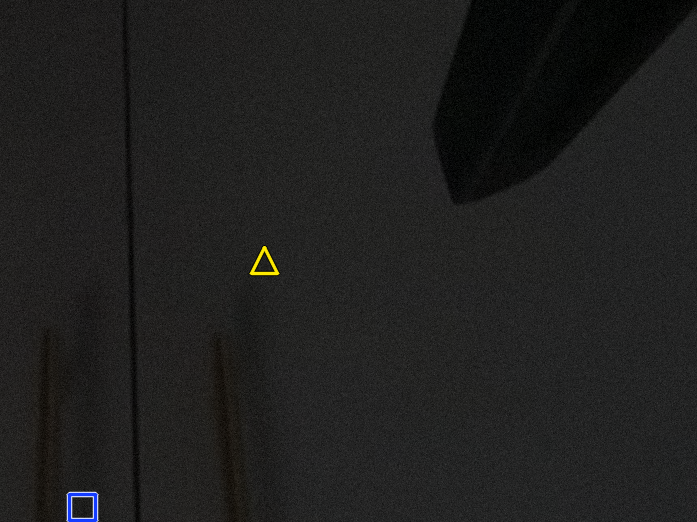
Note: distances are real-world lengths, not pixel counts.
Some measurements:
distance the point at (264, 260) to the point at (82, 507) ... 17.2 centimeters
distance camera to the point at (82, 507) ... 48.6 centimeters
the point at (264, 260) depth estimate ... 59.1 centimeters
